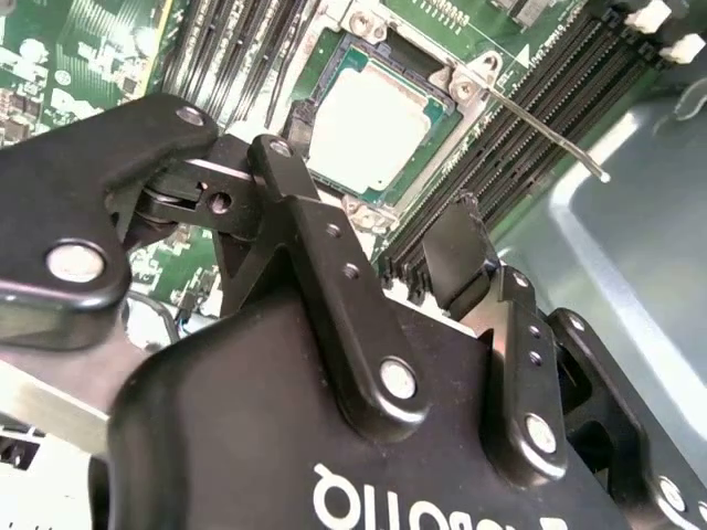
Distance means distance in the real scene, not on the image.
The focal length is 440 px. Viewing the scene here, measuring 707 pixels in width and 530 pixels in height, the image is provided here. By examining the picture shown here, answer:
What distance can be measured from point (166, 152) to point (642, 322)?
0.155m

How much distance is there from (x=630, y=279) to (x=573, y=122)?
7.1 centimetres

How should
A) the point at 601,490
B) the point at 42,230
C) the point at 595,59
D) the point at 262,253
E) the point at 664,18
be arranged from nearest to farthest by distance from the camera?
1. the point at 42,230
2. the point at 601,490
3. the point at 262,253
4. the point at 664,18
5. the point at 595,59

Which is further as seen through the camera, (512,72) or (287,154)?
(512,72)

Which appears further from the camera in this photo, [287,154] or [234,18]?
[234,18]

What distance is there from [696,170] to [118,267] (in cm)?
18.3

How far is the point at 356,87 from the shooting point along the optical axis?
16.8 cm

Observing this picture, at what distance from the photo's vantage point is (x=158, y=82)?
0.547ft

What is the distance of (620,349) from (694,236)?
0.045m

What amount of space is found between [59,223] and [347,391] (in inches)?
1.94

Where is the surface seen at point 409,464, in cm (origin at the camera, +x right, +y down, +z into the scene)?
(0.9, 3.0, 6.5)

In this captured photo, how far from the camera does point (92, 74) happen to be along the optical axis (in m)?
0.167

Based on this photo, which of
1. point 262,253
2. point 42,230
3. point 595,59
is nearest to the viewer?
point 42,230

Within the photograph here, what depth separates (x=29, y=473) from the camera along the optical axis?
21.5 centimetres

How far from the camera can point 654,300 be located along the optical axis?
148 millimetres

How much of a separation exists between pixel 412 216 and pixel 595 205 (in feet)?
0.262

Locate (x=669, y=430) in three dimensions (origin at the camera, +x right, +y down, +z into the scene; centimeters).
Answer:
(9.4, 4.9, 12.7)

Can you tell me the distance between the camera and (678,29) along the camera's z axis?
0.493 feet

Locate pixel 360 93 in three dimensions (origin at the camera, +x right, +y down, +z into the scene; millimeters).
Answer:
(4, -66, 169)

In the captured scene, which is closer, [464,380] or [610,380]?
[464,380]

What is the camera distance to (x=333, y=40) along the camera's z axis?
0.532 ft

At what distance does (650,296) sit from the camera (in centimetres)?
15.0

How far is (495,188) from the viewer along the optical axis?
0.202 meters
